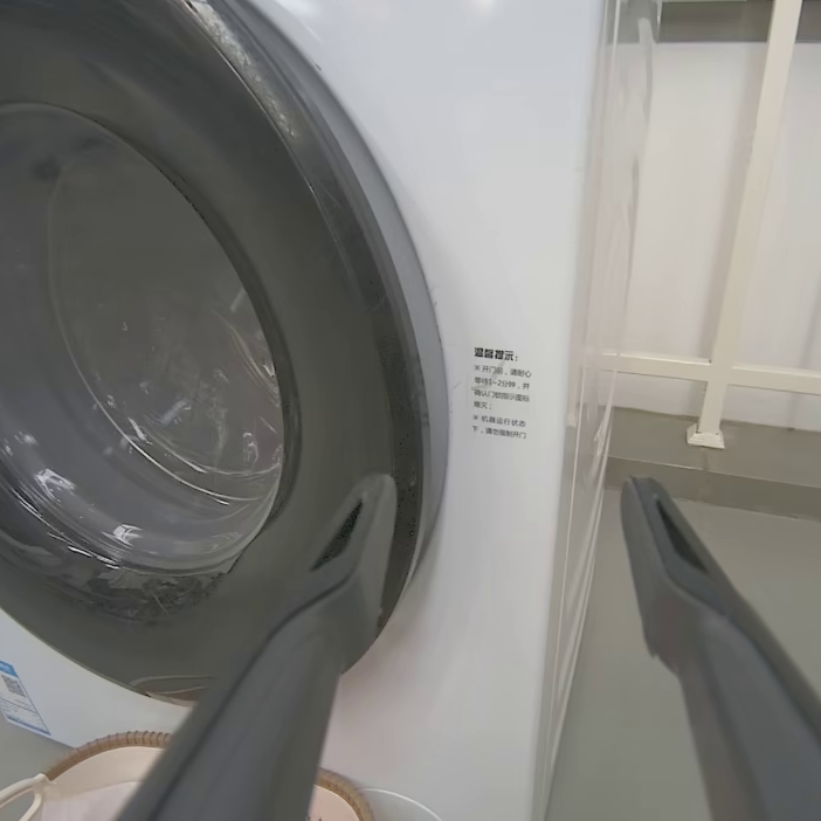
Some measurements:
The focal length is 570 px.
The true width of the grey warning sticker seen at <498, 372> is 34mm.
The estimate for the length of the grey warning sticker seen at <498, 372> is 49mm.
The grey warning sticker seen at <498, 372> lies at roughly 297mm from the camera.
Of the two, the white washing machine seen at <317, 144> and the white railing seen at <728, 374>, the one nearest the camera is the white washing machine.
